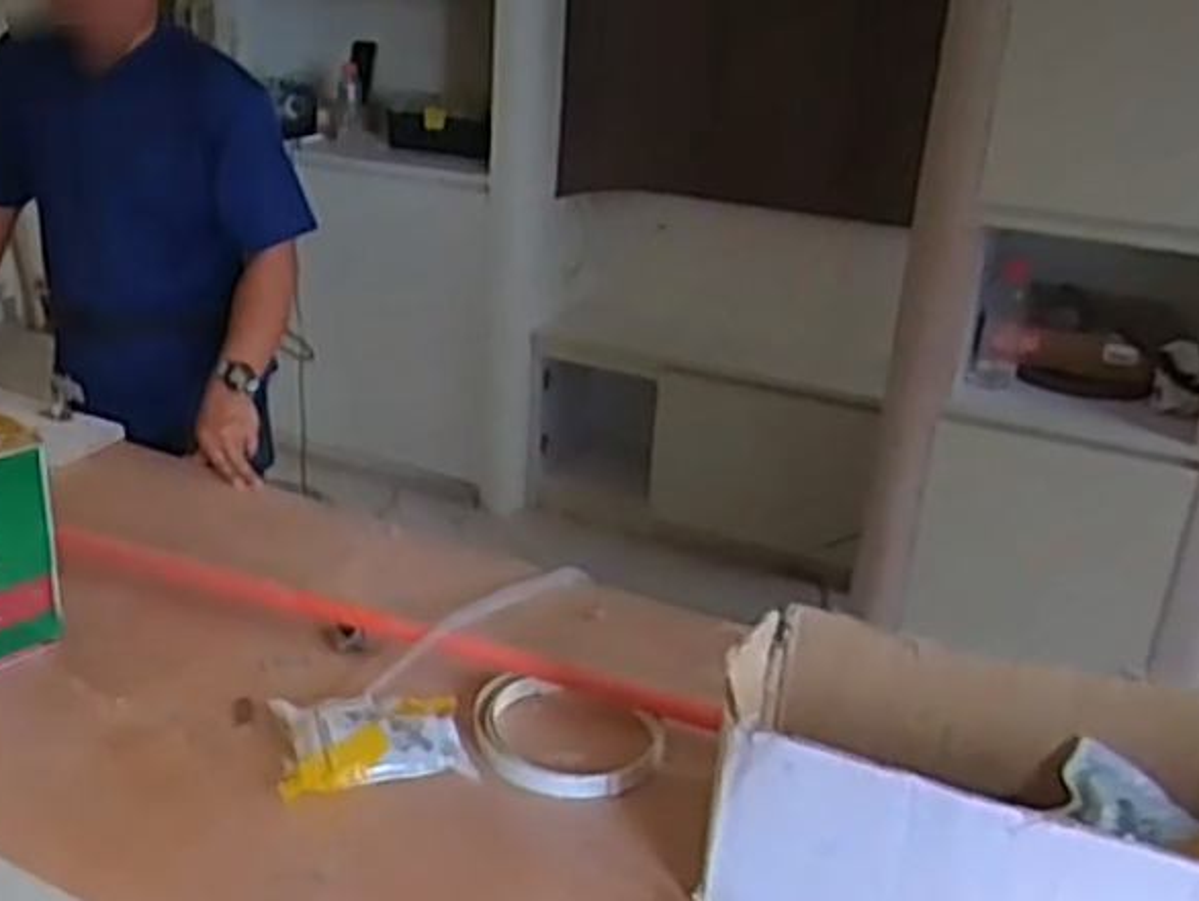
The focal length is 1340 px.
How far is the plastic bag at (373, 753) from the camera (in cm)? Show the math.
Opposite edges: (278, 787), (474, 765)
Actual size ≈ 17.7 cm
Apparent size = √((474 − 278)² + (787 − 765)²) = 197 px
Depth = focal length × actual size / apparent size = 1340 × 17.7 / 197 = 120.4 cm
